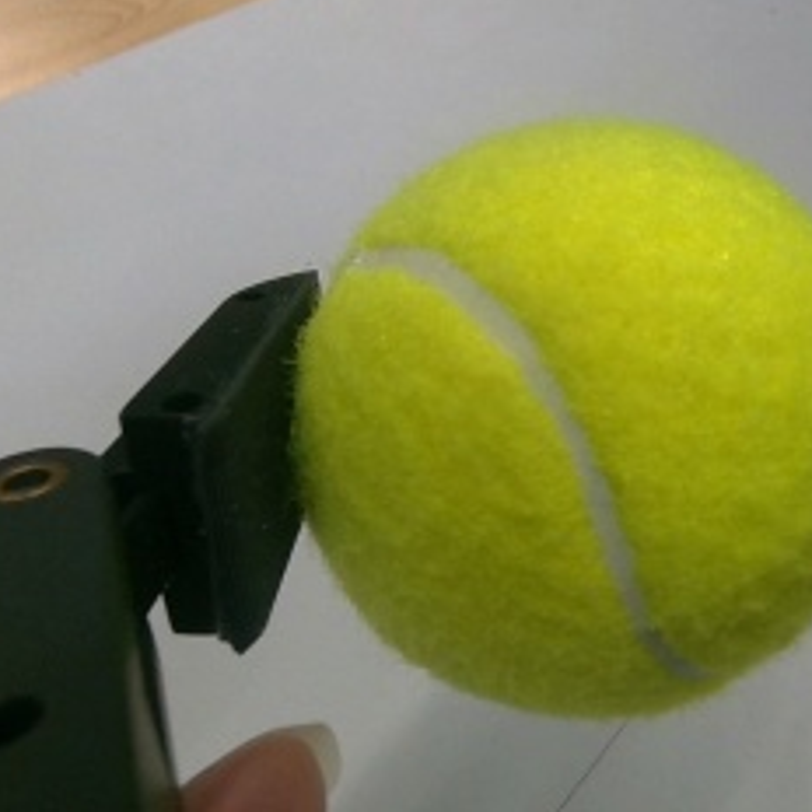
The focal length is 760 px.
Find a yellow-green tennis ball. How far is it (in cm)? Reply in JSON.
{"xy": [596, 397], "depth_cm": 7.0}
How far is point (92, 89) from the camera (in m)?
0.279
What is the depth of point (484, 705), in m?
0.181
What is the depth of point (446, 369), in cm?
7.2
